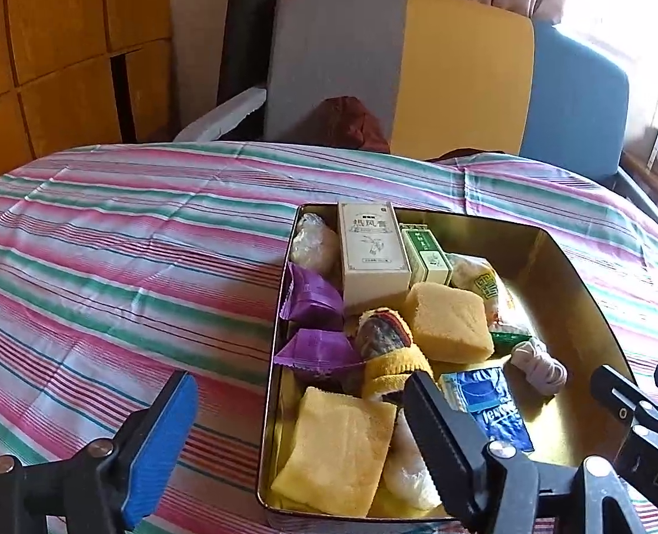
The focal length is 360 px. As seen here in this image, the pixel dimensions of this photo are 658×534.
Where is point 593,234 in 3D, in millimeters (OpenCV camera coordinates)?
(419, -55, 461)

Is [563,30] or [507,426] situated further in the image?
[563,30]

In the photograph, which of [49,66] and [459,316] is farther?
[49,66]

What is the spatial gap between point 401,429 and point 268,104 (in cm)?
101.2

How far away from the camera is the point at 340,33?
2.842 feet

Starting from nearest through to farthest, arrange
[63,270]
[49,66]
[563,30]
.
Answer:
[63,270], [49,66], [563,30]

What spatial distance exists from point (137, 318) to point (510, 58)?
3.465 ft

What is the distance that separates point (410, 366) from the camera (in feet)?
0.73

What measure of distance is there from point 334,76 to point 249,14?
1.179 ft

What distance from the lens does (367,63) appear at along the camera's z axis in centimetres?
88.8

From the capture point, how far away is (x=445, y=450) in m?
0.08

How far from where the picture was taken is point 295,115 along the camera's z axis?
3.265 ft

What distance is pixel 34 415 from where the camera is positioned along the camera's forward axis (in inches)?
7.70

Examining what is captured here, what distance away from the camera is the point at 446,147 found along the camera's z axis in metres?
0.95

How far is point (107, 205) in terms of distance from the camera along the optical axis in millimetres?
431

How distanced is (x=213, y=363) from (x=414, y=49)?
37.30 inches

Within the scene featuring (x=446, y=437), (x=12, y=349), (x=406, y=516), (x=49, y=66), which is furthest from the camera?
(x=49, y=66)

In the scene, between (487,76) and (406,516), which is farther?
(487,76)

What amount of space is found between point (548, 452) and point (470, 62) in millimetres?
956

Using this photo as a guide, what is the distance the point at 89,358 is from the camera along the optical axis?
248 millimetres

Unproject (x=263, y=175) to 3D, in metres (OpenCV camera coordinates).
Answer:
(-0.091, -0.129, 0.494)

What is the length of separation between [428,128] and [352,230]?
2.536 feet

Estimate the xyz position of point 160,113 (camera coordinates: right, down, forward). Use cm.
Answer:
(-62.3, -58.8, 117.6)
